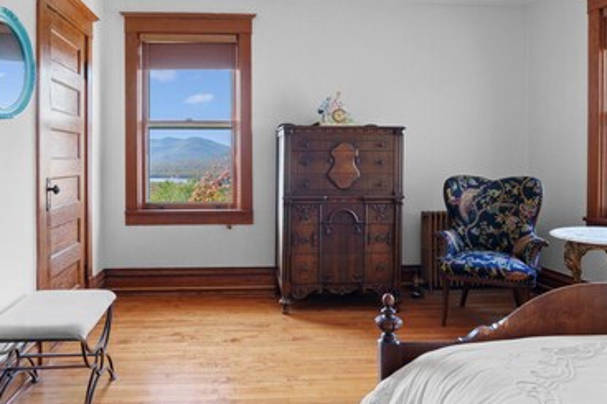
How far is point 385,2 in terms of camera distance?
435cm

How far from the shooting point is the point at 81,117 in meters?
3.35

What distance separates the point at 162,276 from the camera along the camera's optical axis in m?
4.20

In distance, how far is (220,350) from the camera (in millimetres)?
3014

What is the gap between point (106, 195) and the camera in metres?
4.06

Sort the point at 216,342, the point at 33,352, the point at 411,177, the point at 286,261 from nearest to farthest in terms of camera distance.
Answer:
the point at 33,352, the point at 216,342, the point at 286,261, the point at 411,177

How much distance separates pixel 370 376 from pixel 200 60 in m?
2.89

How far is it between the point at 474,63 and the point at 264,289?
2.83m

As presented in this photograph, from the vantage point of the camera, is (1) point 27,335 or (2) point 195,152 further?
(2) point 195,152

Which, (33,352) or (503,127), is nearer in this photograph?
(33,352)

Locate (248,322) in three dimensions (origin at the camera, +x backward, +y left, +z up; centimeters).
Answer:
(-355, 42, -86)

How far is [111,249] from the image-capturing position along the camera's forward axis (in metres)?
4.12

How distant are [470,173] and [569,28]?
143cm

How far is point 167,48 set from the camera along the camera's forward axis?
407 centimetres

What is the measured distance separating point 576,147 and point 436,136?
3.57 feet

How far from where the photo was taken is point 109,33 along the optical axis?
394 centimetres

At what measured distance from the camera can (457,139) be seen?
4595 millimetres

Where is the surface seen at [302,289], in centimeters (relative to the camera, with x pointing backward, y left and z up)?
(-382, 3, -66)

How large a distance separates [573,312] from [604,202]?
9.21 ft

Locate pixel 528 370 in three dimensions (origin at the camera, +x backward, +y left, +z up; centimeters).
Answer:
(-115, -49, -36)

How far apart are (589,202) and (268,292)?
2.65 meters

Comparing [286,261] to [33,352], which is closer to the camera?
[33,352]

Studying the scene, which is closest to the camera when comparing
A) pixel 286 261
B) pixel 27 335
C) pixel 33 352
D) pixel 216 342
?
pixel 27 335
